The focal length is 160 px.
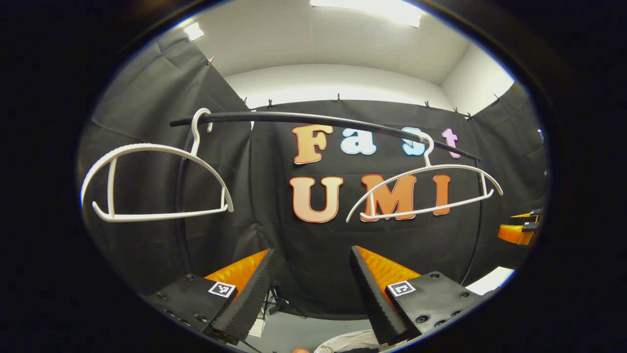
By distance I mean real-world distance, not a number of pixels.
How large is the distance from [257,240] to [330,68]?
98.04 inches

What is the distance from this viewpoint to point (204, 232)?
55.3 cm

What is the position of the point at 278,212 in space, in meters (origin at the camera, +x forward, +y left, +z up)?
(0.984, 0.224, -0.244)

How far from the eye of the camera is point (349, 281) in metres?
0.822

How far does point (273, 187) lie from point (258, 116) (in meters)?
0.818

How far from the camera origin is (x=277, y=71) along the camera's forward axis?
1774mm

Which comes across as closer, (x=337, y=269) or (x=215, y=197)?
(x=215, y=197)

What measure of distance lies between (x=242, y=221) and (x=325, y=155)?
0.700 m

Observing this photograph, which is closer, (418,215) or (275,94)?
(418,215)

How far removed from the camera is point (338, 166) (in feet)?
3.083

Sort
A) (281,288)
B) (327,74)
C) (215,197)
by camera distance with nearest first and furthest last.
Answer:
(215,197) → (281,288) → (327,74)

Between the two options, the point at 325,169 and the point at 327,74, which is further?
the point at 327,74

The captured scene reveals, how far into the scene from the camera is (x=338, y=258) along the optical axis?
0.853 m

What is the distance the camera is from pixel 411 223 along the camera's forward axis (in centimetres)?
75.9

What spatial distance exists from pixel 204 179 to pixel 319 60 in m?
2.415

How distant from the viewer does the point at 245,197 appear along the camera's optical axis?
0.925 meters

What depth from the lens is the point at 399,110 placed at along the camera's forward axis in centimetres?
96.2

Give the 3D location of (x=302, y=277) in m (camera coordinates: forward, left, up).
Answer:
(0.882, 0.071, -0.767)

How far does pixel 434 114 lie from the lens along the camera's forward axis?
0.874 meters

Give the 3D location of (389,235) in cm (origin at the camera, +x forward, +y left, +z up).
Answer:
(79.1, -44.7, -37.8)

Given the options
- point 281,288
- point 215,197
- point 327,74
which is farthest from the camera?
point 327,74

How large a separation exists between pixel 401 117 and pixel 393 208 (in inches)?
29.56

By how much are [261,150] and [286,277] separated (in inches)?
40.67
